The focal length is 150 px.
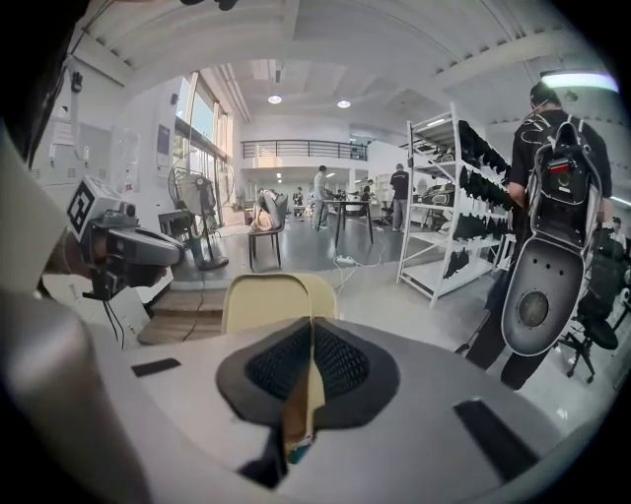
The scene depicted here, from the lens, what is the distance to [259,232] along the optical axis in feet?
5.102

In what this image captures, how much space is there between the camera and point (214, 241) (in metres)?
2.782

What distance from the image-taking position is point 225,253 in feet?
6.946

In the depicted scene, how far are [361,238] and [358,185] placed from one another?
13.427ft

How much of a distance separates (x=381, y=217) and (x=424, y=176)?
1.965m

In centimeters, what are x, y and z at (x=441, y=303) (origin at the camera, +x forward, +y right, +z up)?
(128.8, 139.7, -65.5)

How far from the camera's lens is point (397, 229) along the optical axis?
3.449m

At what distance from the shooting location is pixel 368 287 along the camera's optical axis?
5.638 feet

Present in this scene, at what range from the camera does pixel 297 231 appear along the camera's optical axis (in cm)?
337.8

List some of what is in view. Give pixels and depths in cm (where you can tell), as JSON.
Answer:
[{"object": "container", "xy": [266, 300], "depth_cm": 14.1}, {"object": "person", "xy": [524, 157]}, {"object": "shelf rack", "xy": [454, 207]}]

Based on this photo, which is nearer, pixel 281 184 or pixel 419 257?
pixel 419 257

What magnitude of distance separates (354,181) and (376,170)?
99.5 cm

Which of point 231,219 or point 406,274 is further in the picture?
point 231,219

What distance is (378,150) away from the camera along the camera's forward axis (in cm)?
510.9

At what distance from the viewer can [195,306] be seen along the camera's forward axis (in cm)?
108.5

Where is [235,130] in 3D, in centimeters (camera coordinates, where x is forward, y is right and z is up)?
(432.6, -298.9, 428.6)

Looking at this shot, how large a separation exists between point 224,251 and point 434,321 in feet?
9.573

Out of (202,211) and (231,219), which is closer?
(202,211)
